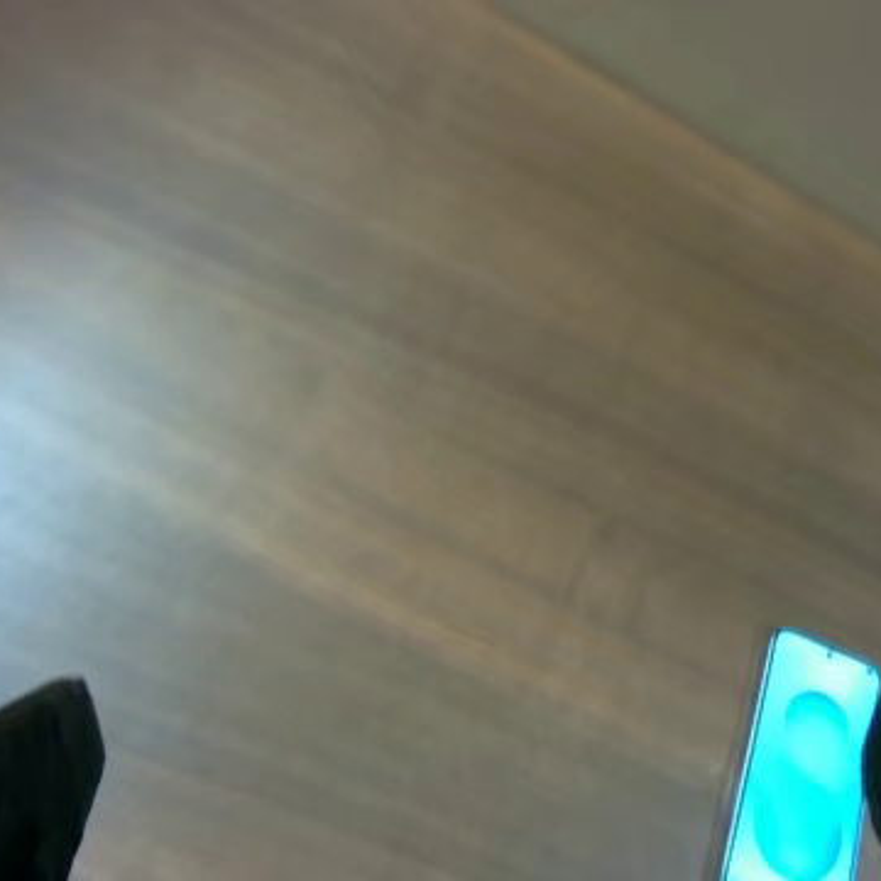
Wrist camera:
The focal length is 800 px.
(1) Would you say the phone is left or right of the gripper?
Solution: right
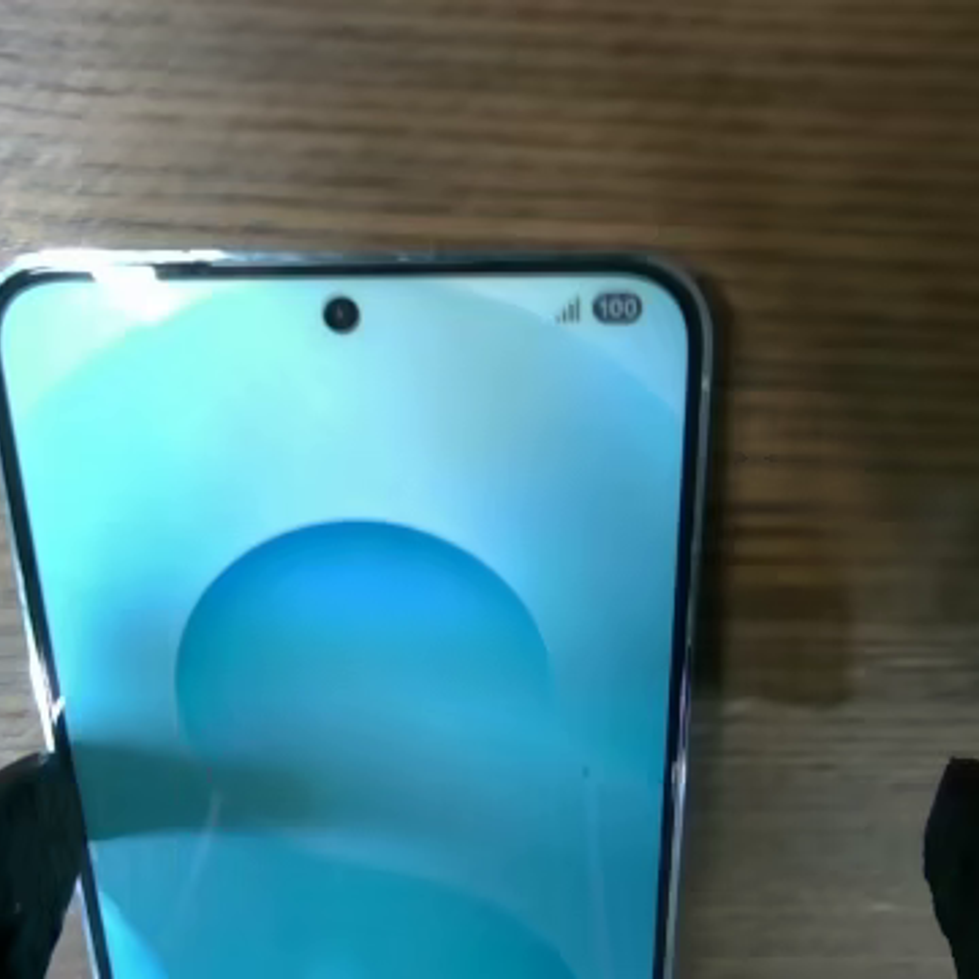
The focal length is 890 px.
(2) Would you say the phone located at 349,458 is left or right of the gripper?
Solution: left
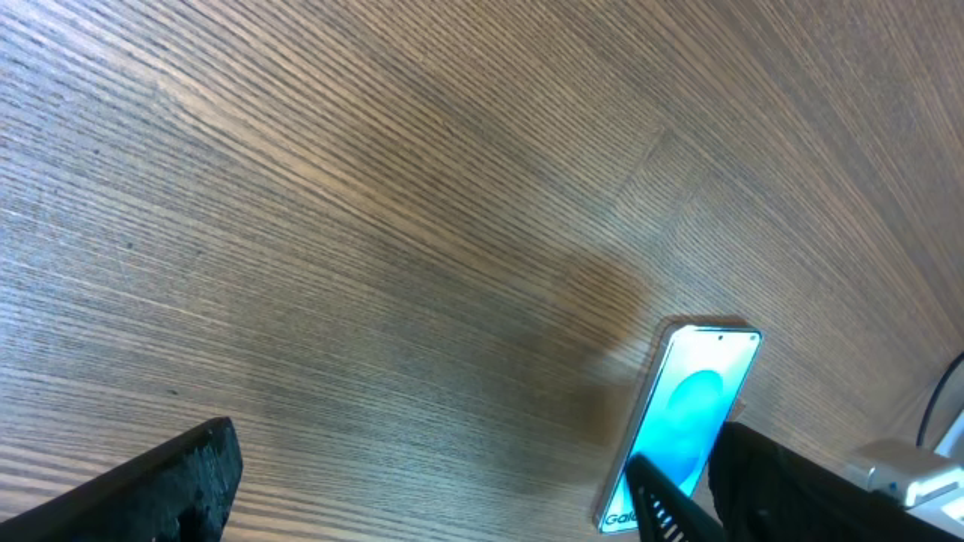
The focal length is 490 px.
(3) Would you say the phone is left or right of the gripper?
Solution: right
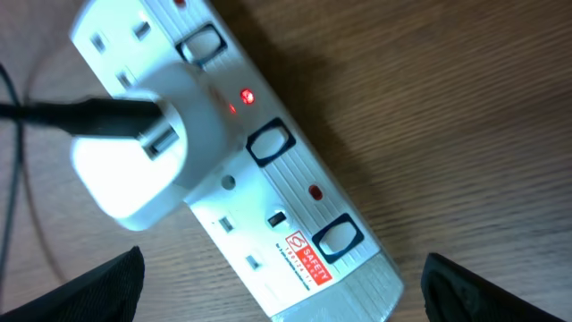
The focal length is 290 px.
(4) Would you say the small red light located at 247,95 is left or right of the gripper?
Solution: left
